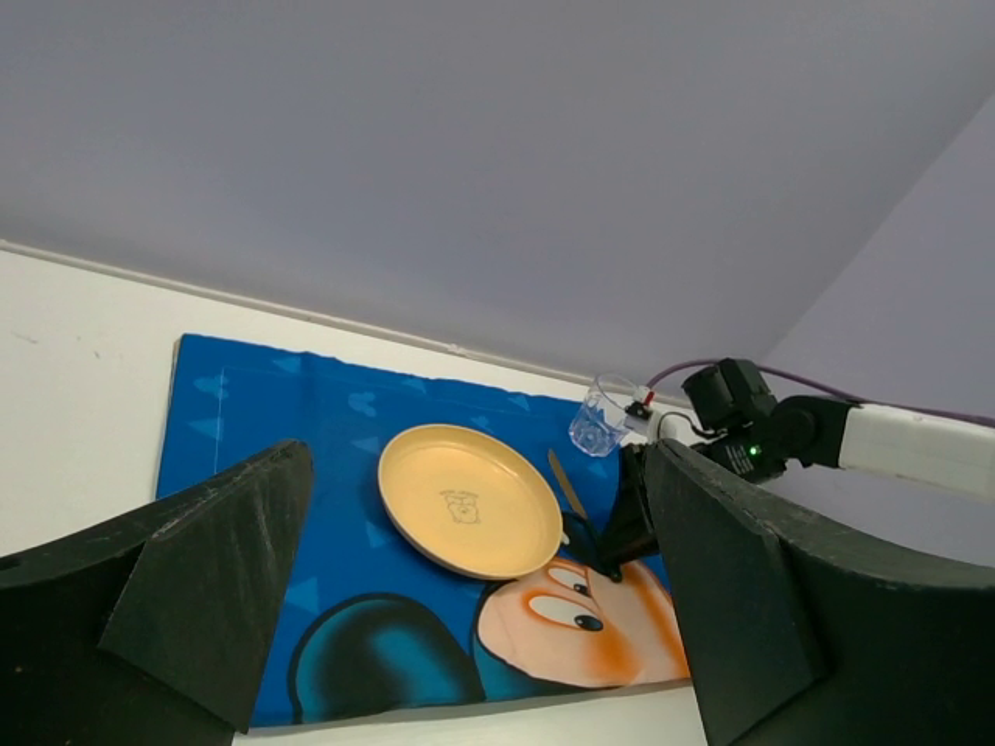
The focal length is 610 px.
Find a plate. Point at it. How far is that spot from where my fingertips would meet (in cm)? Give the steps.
Where the fingertips would meet: pixel (477, 448), depth ≈ 14.9 cm
Plate: pixel (464, 496), depth ≈ 63.2 cm
Ahead = object depth - fingertip depth = 63.2 - 14.9 = 48.3 cm
Right of the fingertips ≈ -3.3 cm
Down from the fingertips ≈ 10.3 cm
Straight-line distance = √(ahead² + right² + down²) = √(48.3² + (-3.3)² + 10.3²) = 49.5 cm
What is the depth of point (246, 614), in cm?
11.2
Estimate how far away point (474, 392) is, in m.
0.796
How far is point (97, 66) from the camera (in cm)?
56.3
